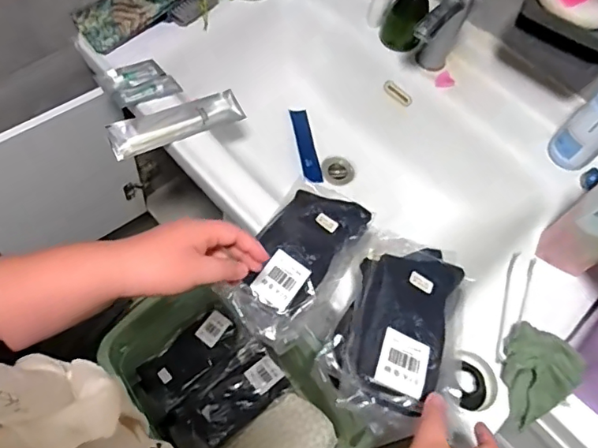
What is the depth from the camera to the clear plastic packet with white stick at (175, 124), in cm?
73.0
